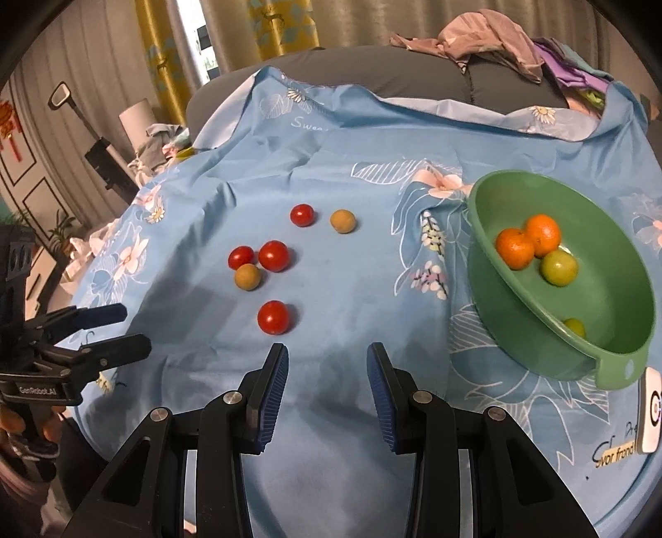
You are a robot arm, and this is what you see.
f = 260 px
In this photo, does the spot at (191,380) lie less than 40 centimetres from the point the shot was taken from? Answer yes or no.
Answer: Yes
What's the distance from my viewpoint to the spot at (431,226)?
Answer: ~21.3 centimetres
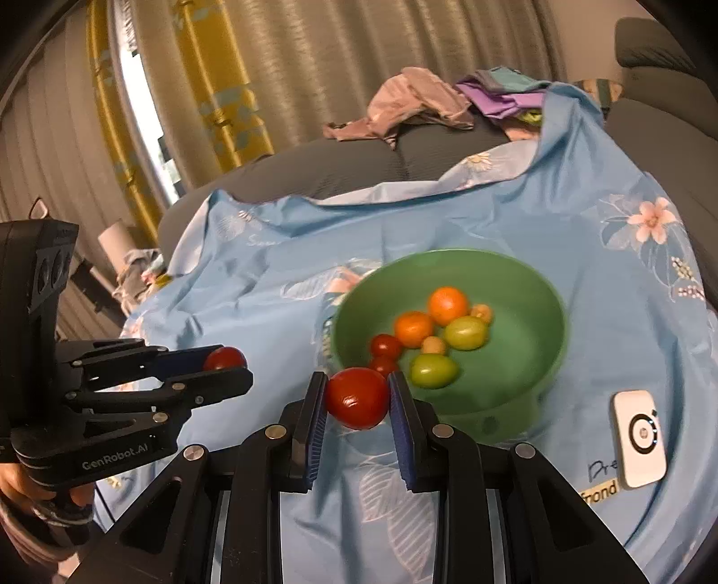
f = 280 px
In this photo, does the spot at (577,274) lie less than 20 centimetres from the point the shot was taken from? Answer yes or no.
Answer: No
What's the distance from my viewpoint to the spot at (224,464)?
Answer: ~6.4 centimetres
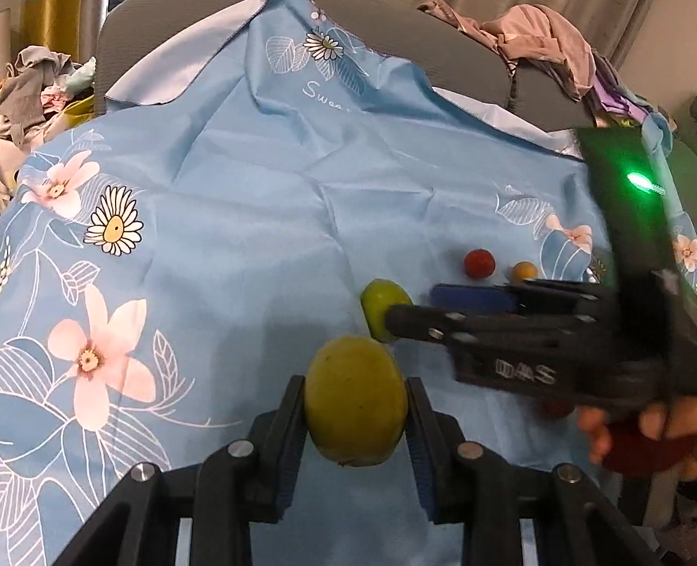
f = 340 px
In this photo, does the spot at (544,383) lie less than 4.4 centimetres from the point the shot was taken from? Answer yes or no.
Answer: No
What's the distance from my viewpoint to the spot at (494,77)?
Answer: ~52.6 centimetres
